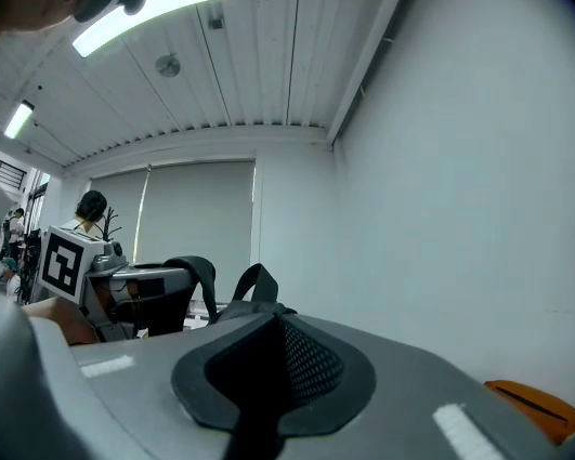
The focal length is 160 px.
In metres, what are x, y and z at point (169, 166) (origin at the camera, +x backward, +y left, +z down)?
(-2.208, 1.868, -1.041)

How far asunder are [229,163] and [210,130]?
0.61 metres

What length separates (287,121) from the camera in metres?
2.17

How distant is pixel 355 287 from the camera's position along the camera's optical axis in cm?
152.4

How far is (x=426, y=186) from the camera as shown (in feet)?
2.60

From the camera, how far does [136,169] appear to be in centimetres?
212.2

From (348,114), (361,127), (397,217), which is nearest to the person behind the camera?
(397,217)

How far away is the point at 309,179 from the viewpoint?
2.12 meters

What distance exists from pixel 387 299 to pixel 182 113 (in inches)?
124.38

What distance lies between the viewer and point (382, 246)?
1.19 meters

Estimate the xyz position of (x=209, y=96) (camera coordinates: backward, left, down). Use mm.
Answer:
(-1642, 961, -1688)

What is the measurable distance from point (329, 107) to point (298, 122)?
1.665 ft

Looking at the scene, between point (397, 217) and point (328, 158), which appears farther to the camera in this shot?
point (328, 158)

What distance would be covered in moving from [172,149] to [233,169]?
108.4 cm

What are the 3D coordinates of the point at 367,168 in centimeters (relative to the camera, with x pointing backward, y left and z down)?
(-146.7, -77.3, -60.1)

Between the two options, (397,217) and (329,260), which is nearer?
(397,217)

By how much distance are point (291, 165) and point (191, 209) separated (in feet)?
4.98

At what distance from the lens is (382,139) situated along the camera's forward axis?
3.957ft

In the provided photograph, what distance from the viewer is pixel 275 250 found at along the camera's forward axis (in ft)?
6.17

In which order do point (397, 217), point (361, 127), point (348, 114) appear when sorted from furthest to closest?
point (348, 114), point (361, 127), point (397, 217)

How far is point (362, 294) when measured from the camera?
4.554 feet

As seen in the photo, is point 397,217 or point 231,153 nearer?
point 397,217

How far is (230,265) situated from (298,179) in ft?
4.62
